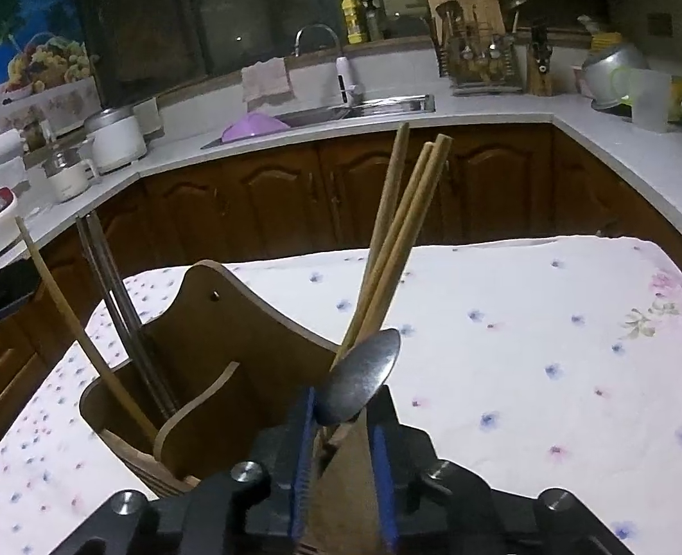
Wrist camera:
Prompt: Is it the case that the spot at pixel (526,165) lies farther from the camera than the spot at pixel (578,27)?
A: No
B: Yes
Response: A: No

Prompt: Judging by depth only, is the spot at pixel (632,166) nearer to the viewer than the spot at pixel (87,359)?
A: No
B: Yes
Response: A: No

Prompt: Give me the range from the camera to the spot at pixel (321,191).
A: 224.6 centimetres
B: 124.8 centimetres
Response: B: 124.8 centimetres

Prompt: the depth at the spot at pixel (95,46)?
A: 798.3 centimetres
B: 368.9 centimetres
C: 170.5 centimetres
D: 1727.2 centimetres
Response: C: 170.5 centimetres

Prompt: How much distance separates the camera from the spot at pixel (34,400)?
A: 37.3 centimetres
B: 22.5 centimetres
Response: A: 37.3 centimetres

